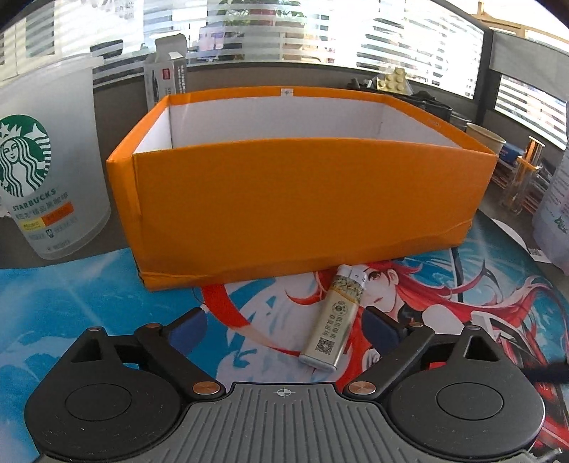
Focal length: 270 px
Operator: Which is shorter in length in real life, the silver lighter or the orange open-topped box seen at column 306, row 199?
Robot: silver lighter
Operator: Assuming the orange open-topped box seen at column 306, row 199 stays put, should the grey carton seen at column 167, row 78 be carried down or up in the picture to reach it?
Robot: down
Operator: From the camera's view, to reach the paper cup, which way must the grey carton seen at column 167, row 78 travel horizontally?
Robot: right
Operator: Does sliding the silver lighter across to the paper cup bring it closer to the camera or take it farther from the camera?
Robot: farther
Operator: hey, quick one: if someone slid the paper cup over to the orange open-topped box seen at column 306, row 199, would it be getting closer to the camera or farther from it?
Robot: closer
